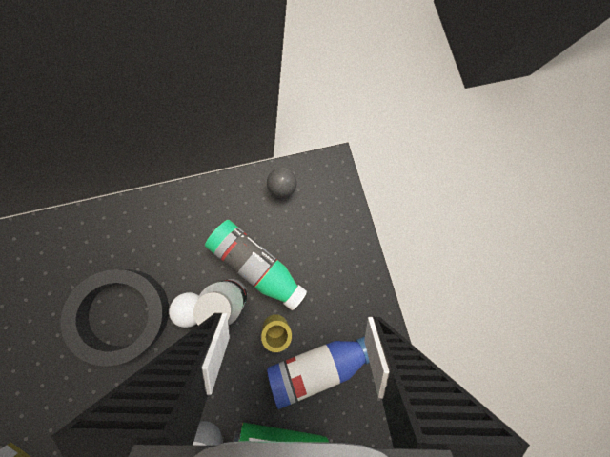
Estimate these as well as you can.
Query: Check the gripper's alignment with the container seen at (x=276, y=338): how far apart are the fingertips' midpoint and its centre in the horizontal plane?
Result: 47 millimetres
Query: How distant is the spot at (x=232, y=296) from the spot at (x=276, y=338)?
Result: 129 millimetres
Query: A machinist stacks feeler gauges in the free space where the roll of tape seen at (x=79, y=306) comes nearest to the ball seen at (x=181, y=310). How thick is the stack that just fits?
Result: 7 millimetres
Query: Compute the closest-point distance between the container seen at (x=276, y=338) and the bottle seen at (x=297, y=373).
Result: 20 millimetres
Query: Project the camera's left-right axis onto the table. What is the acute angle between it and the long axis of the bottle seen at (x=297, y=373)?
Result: 18 degrees
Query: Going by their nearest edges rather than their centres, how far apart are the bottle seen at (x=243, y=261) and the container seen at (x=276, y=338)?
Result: 14 millimetres
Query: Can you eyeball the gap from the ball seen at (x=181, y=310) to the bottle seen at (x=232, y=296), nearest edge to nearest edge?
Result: 8 millimetres
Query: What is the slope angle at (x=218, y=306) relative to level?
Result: 0 degrees
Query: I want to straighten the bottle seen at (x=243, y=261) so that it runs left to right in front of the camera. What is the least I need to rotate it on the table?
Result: 39 degrees
